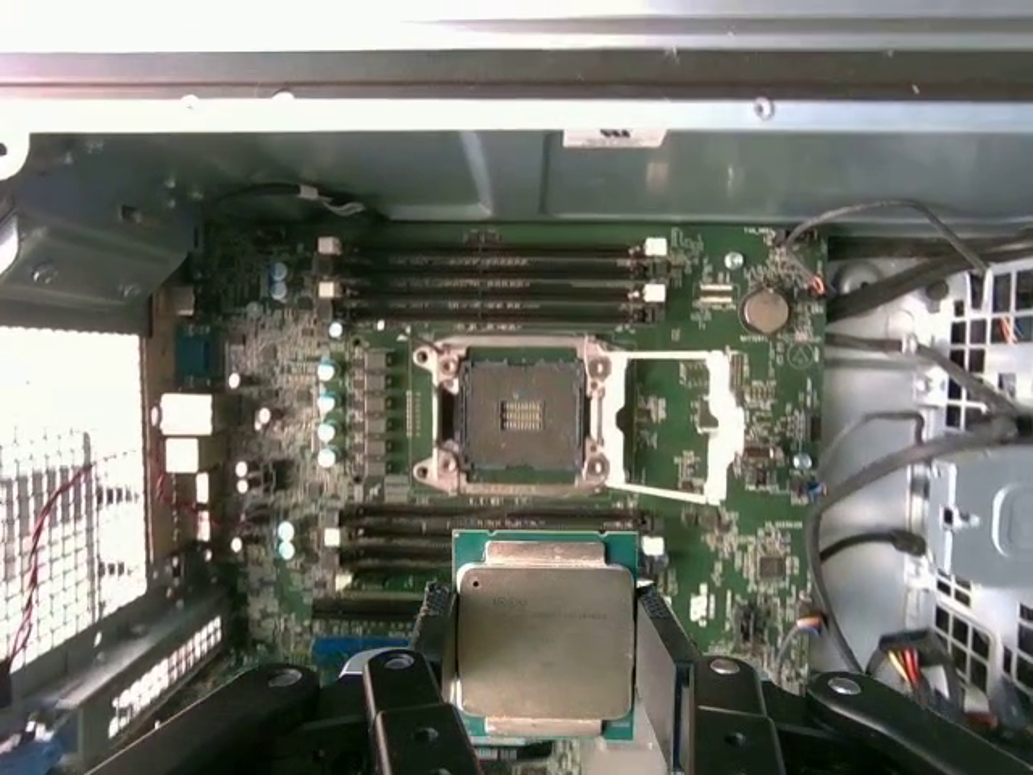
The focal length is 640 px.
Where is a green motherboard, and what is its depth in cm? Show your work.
Pixel: (439, 378)
Opposite edges: (231, 449), (815, 449)
Size in pixels = 815 − 231 = 584 px
Actual size ≈ 28.4 cm
Depth = focal length × actual size / size in pixels = 640 × 28.4 / 584 = 31.1 cm
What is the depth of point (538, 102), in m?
0.153
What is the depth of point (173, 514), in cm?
29.8
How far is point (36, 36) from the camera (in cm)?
15.4
